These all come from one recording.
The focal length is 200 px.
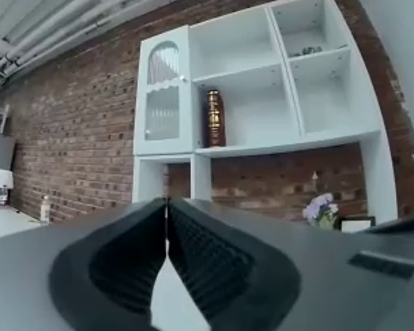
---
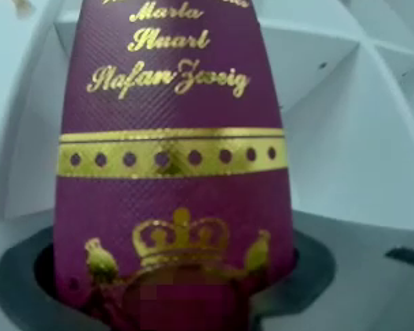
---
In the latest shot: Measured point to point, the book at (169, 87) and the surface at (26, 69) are 129 mm apart.
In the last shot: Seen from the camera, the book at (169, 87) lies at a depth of 52 mm.
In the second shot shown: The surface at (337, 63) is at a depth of 277 mm.
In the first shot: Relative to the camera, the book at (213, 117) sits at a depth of 895 mm.
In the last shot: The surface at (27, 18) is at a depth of 93 mm.
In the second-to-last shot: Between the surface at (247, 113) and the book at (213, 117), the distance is 216 mm.
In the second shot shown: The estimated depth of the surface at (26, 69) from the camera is 97 mm.
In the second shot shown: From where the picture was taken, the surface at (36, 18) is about 96 mm away.
